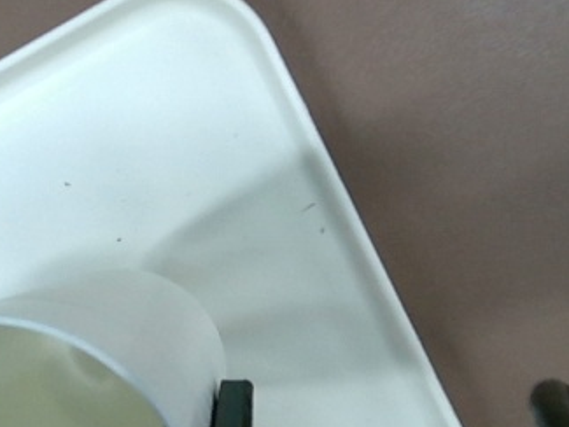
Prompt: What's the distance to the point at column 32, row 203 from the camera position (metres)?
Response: 0.229 metres.

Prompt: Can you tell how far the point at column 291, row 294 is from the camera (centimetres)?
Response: 22.6 centimetres.

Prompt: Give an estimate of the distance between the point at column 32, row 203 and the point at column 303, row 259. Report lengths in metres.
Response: 0.095 metres.

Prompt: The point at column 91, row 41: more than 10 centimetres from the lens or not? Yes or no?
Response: Yes.

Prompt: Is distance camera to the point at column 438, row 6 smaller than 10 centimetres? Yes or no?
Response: No.

